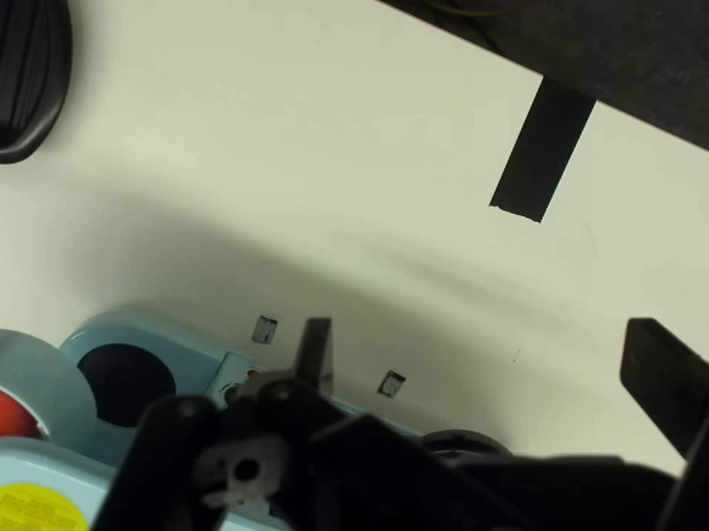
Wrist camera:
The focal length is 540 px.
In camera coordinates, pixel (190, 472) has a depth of 0.093 m.
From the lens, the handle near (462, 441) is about 0.362 m away.
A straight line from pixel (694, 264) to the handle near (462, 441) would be 0.299 m long.
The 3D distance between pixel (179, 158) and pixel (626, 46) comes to 1.090 m.
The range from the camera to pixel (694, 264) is 0.492 m.
